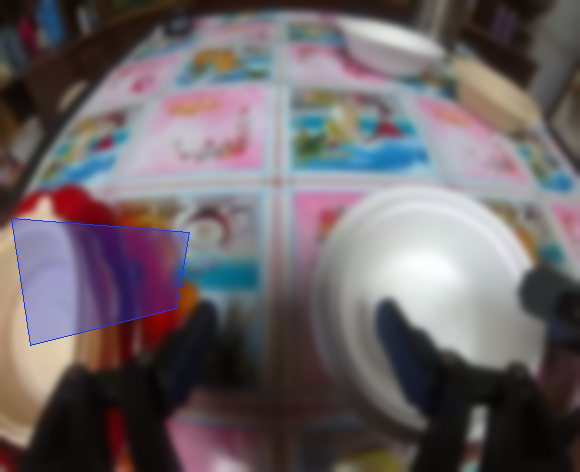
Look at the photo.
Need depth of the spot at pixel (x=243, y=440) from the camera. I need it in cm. 10.6 centimetres.
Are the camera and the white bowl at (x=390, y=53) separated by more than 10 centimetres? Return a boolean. True
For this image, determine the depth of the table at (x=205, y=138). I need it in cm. 21.8 centimetres.
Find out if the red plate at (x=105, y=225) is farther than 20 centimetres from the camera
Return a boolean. False
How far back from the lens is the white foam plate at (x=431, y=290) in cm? 14.1 centimetres.
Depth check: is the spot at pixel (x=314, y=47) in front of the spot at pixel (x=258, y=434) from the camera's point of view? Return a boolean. False
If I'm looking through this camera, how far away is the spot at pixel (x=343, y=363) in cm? 9.0 centimetres.
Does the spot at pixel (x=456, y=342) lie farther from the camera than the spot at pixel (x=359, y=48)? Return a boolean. False
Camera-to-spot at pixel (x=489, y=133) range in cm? 24.5 centimetres.
